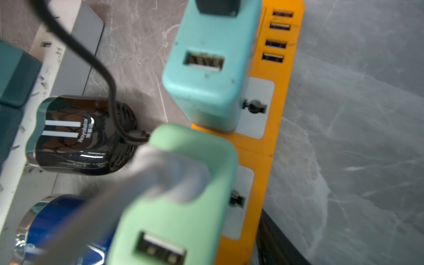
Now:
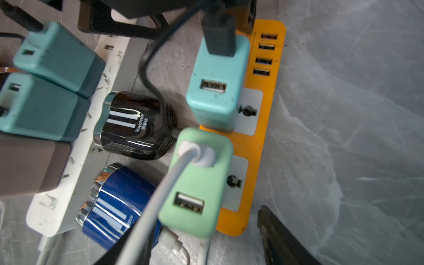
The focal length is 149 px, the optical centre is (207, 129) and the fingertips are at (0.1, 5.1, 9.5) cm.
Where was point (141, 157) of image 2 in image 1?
[93, 173]
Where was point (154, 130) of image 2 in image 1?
[106, 137]
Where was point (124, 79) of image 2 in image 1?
[70, 82]
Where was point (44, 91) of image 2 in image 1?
out of view
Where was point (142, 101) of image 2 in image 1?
[86, 103]
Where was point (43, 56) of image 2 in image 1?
out of view
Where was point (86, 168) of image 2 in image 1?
[23, 195]
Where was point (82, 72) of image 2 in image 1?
[6, 77]
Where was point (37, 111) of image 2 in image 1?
out of view
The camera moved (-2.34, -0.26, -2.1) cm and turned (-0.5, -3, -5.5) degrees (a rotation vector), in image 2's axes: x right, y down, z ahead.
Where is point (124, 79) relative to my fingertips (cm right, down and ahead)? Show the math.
In image 1: (70, 82)
Lens distortion: small
Corrected for the turn = (70, 82) rotated by (0.5, 3, 5.5) degrees = (88, 71)
Parallax in x = 88 - 124 = -36 px
Pixels from centre = 88 - 207 = -119 px
Depth = (focal length × move right - pixels from centre × move ahead) / parallax = (149 × (-2.34) - (-119) × (-2.1)) / (-36) = (-348.66 - 249.9) / (-36) = -598.56 / (-36) = 16.6 cm
Right of the camera ≈ -9.2 cm
Down from the camera ≈ -5.2 cm
From the fingertips = (right, down, depth) - fingertips = (-9.2, -5.2, 16.6) - (0.1, 5.1, 9.5) = (-9.3, -10.3, 7.1) cm
Between the fingers? no
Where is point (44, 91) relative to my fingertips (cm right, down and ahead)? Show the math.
In image 1: out of view, so can't triangulate
Estimated depth ≈ 11.3 cm
Right of the camera ≈ -12.4 cm
Down from the camera ≈ -2.7 cm
From the fingertips = (right, down, depth) - fingertips = (-12.4, -2.7, 11.3) - (0.1, 5.1, 9.5) = (-12.5, -7.8, 1.8) cm
Between the fingers? no
